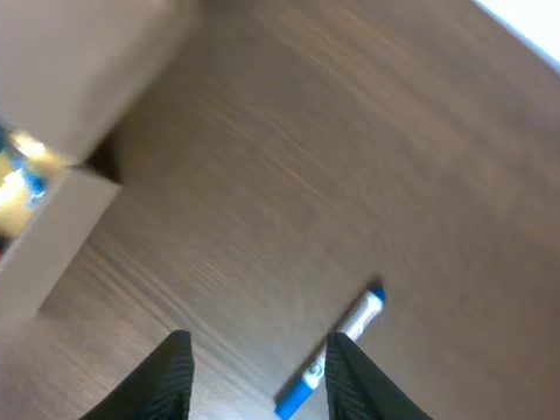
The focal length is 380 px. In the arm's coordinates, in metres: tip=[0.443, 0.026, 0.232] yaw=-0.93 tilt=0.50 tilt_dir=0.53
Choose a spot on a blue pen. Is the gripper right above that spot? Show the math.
Blue pen: pixel (365, 309)
Spot straight below the gripper: (244, 266)
Error right in the image ≈ 0.105 m
Error up in the image ≈ -0.036 m
Image right, in the arm's axes = (cos(yaw), sin(yaw)) = (cos(-0.93), sin(-0.93)) = (0.598, -0.802)
Image up, in the arm's axes = (-sin(yaw), cos(yaw)) = (0.802, 0.598)
Move = error right × image right + error up × image up = 0.105 × (0.598, -0.802) + (-0.036) × (0.802, 0.598) = (0.034, -0.106) m
Target = tip + move = (0.443, 0.026) + (0.034, -0.106) = (0.477, -0.080) m
Length of the move = √(0.034² + (-0.106)²) = 0.111 m
Lined up (within 0.02 m)? 0.111 ≥ 0.02, so no
